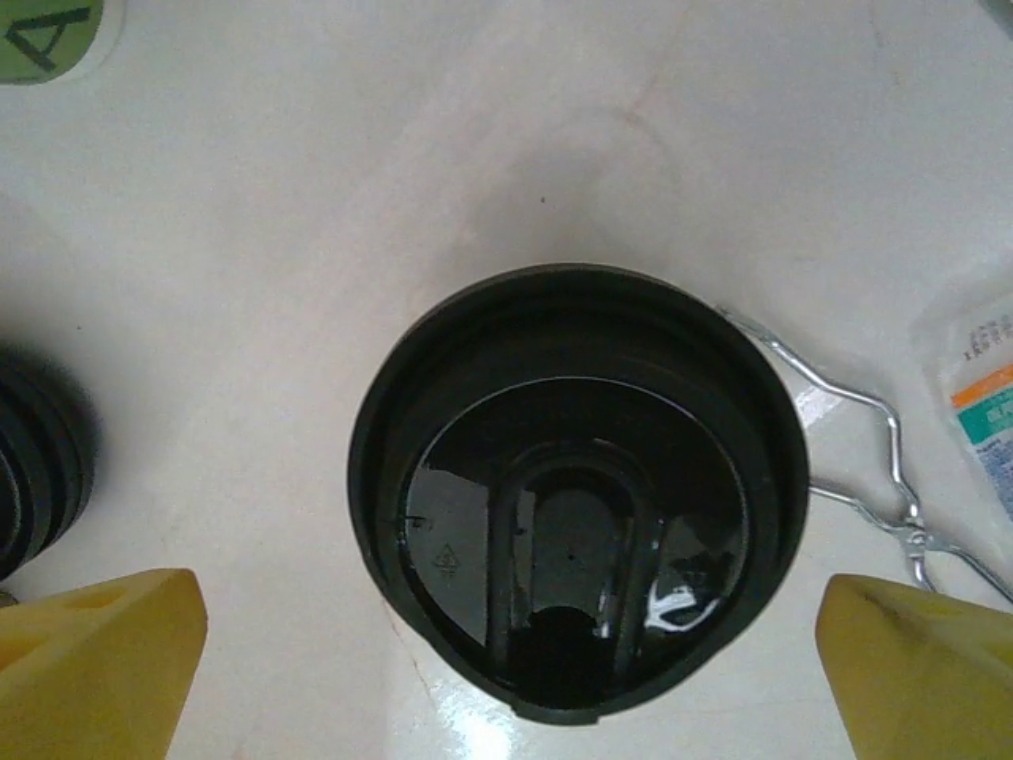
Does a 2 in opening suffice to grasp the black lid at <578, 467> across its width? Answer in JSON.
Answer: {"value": false}
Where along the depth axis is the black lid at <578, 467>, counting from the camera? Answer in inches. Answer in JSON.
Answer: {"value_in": 4.0}
